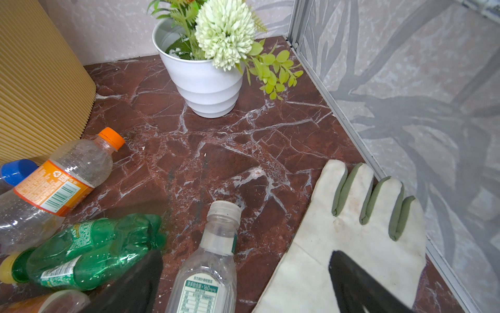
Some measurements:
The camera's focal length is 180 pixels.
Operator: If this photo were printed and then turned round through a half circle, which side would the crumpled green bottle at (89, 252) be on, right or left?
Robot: right
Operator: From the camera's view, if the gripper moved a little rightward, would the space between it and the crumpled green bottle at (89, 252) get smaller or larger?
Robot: larger
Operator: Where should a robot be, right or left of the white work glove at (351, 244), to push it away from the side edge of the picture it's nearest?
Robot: right
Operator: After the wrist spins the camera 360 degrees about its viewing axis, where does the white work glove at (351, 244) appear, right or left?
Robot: right
